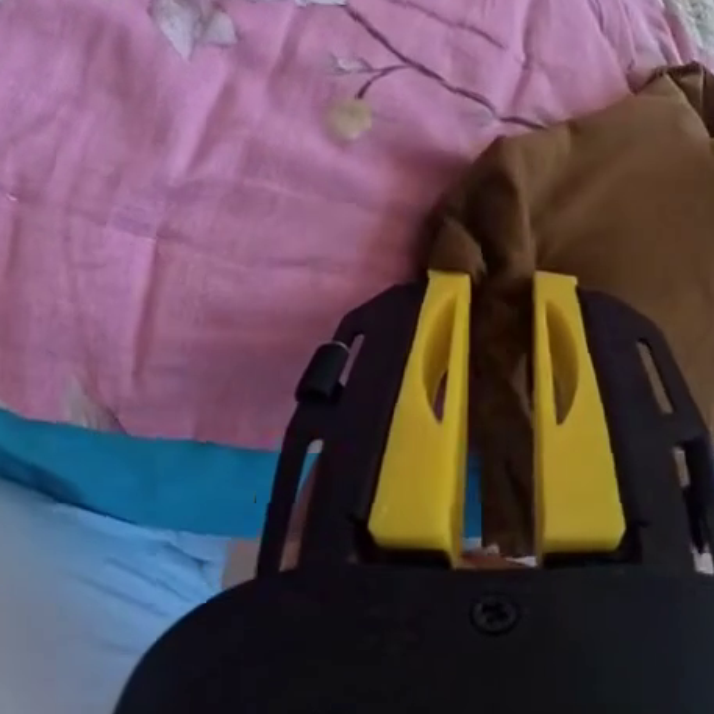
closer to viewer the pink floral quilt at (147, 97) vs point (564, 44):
the pink floral quilt at (147, 97)
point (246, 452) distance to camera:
182 mm
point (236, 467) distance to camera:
184 mm
